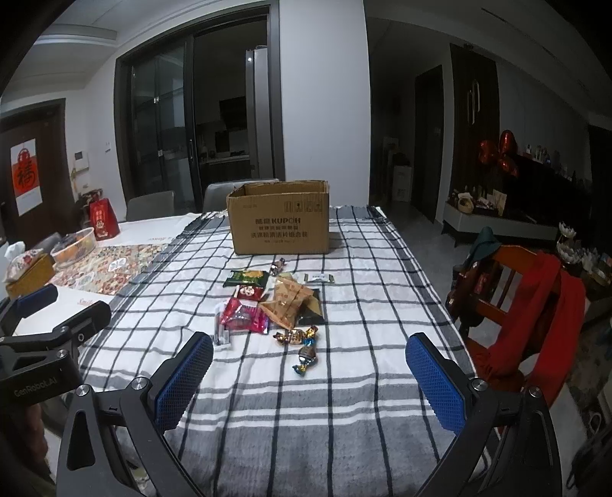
proximity winner point [407, 196] vs point [214, 233] - Point [214, 233]
depth of point [165, 265] - 21 in
point [128, 366] distance to camera - 11 in
camera-to-point [362, 171] distance - 60 in
point [335, 144] depth estimate - 57 in
point [201, 392] observed depth - 10 in
